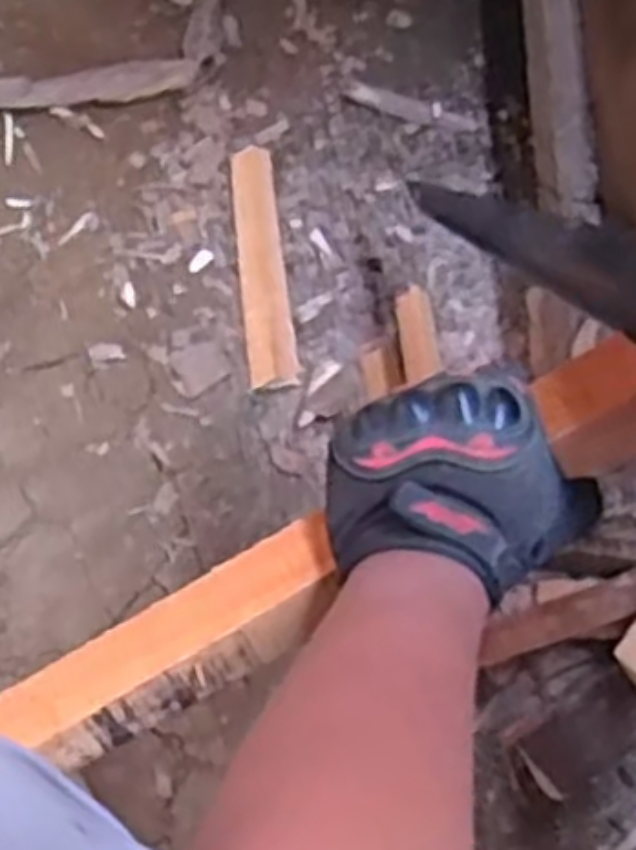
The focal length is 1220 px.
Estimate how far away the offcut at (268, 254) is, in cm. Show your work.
Opposite edges: (243, 148), (276, 390)
Real size ≈ 17.0 cm
Size in the image = √((276 − 243)² + (390 − 148)²) = 244 px
Distance = focal length × real size ÷ size in the image = 1220 × 17.0 ÷ 244 = 85.0 cm
